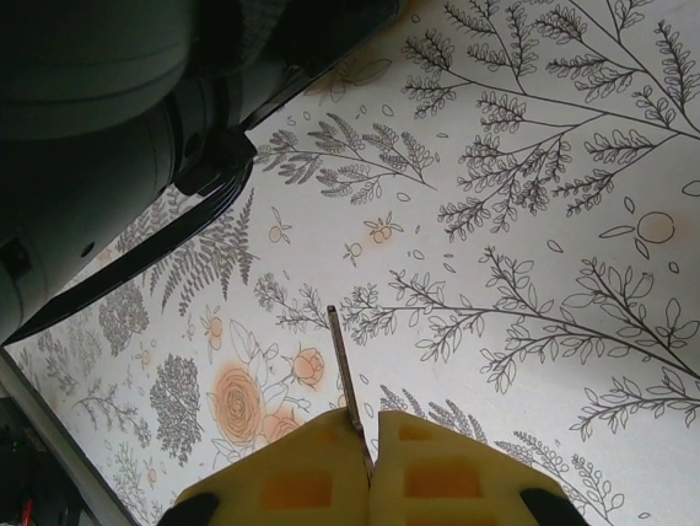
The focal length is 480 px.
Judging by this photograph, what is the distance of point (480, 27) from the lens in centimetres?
16.7

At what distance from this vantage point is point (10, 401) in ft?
1.575

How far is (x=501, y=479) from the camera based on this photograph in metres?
0.065

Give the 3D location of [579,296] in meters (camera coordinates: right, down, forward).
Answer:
(0.069, 0.010, 0.142)

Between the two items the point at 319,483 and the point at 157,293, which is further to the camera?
the point at 157,293

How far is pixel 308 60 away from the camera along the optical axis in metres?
0.138

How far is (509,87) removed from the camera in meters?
0.159

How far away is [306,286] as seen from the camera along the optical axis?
21.9 centimetres

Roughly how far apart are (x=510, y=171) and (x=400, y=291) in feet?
0.197

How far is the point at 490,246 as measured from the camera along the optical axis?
0.162 m

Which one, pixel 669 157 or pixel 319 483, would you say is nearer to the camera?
pixel 319 483

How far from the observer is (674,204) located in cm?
12.7

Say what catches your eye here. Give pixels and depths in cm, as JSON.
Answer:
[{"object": "flower-printed table", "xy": [581, 204], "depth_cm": 14.3}]

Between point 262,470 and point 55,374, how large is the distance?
0.425 meters

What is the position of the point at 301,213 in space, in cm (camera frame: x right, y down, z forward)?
(-2.2, -2.3, 22.4)

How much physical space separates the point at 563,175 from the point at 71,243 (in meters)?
0.134

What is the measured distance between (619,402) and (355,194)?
12.2 cm

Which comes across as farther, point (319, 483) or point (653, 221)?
point (653, 221)
